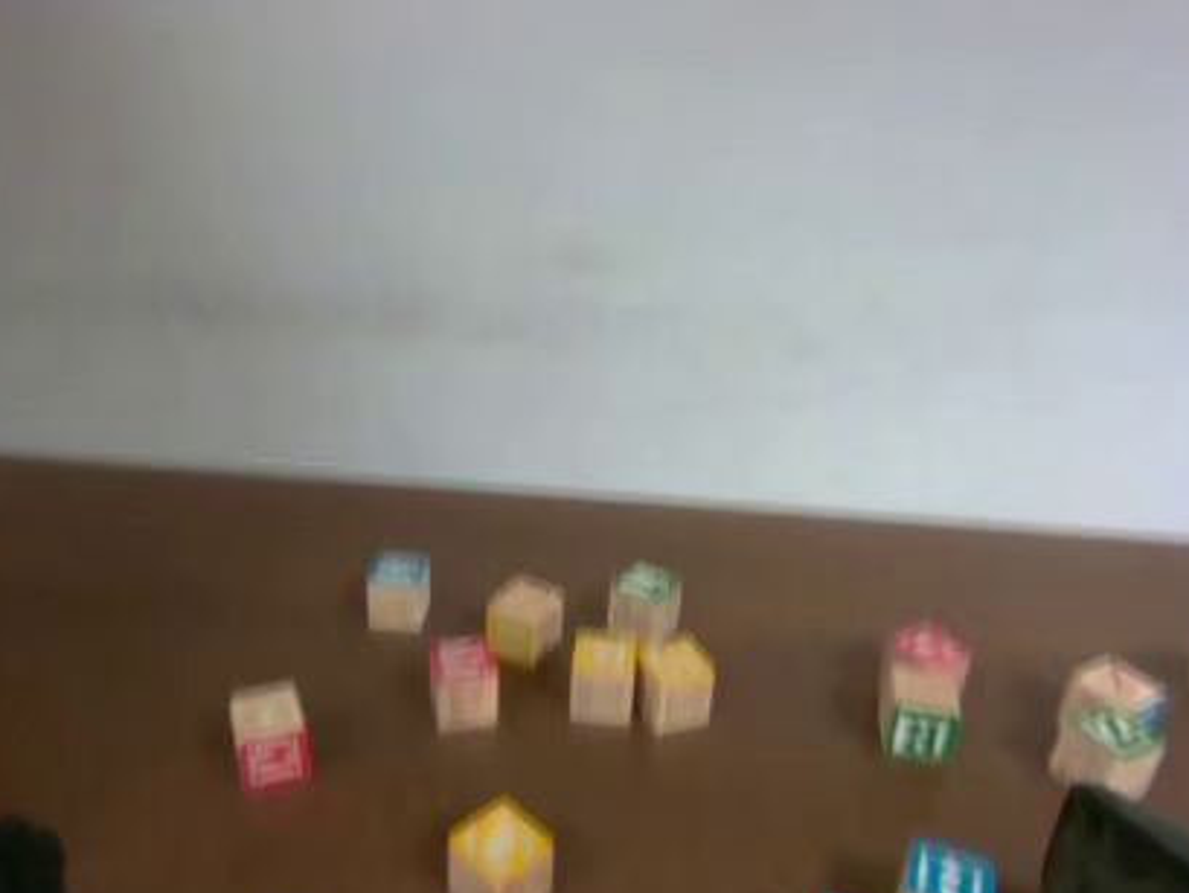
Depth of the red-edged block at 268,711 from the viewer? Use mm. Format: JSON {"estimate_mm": 428}
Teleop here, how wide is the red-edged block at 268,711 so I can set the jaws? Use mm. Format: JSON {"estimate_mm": 31}
